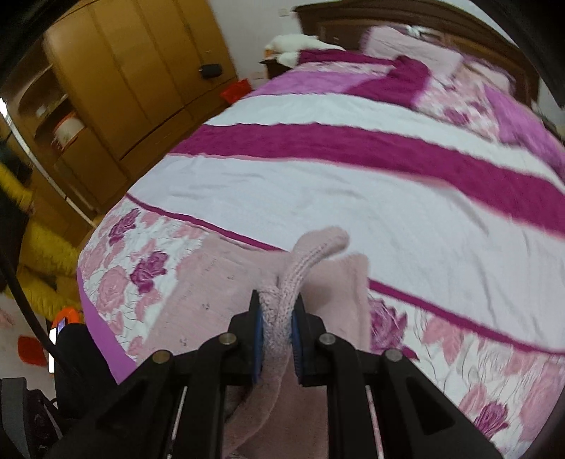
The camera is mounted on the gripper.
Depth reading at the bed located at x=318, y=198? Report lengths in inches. approx. 13 inches
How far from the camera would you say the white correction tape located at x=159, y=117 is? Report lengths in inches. The camera can't see the white correction tape from here.
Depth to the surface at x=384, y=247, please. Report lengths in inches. approx. 10 inches
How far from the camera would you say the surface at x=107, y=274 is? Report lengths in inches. approx. 15 inches
